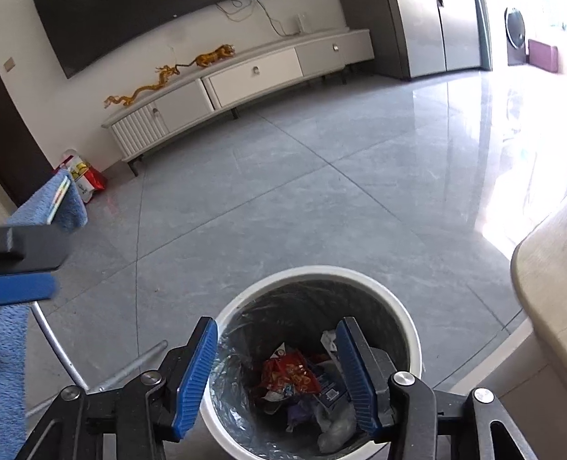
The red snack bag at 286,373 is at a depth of 38.0 centimetres.
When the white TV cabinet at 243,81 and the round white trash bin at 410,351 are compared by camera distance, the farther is the white TV cabinet.
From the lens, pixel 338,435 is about 30.6 centimetres away.
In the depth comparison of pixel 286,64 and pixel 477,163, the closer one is pixel 477,163.
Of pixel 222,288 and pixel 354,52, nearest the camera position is pixel 222,288.
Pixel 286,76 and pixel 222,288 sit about 143.0 centimetres from each other.
